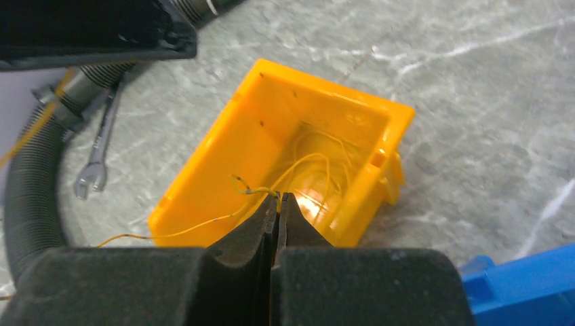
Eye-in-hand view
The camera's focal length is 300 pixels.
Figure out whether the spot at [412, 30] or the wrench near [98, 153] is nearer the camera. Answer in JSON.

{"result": "spot at [412, 30]"}

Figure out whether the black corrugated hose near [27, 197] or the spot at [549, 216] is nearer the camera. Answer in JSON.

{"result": "spot at [549, 216]"}

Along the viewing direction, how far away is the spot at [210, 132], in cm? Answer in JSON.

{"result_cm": 20.6}

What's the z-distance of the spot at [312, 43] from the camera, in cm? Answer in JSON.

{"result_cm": 30.9}

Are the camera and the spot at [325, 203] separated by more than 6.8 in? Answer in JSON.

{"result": true}

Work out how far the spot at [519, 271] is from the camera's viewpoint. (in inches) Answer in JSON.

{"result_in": 3.5}

